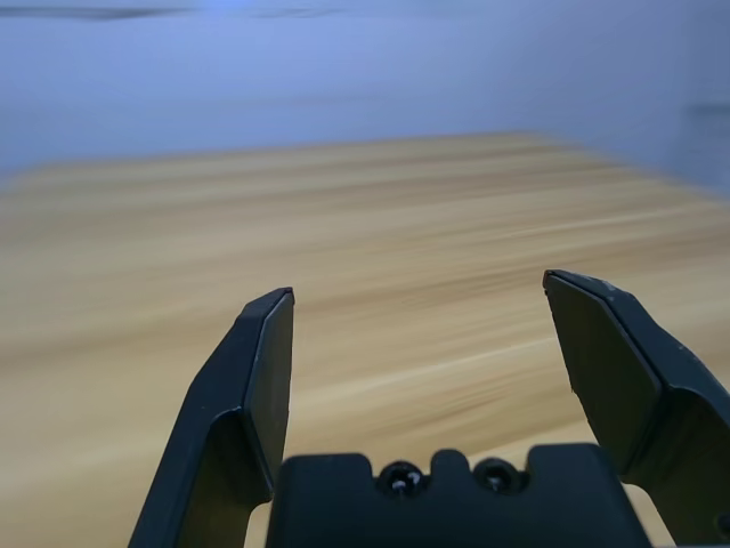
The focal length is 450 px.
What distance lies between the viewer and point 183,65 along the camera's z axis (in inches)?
23.76

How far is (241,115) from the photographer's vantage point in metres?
0.654

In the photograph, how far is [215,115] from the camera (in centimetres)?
64.4

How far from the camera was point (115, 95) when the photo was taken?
0.598 metres

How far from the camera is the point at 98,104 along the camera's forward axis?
59.7 cm

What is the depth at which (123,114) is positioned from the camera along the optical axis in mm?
611

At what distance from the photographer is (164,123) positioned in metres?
0.631

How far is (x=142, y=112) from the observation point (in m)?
0.616
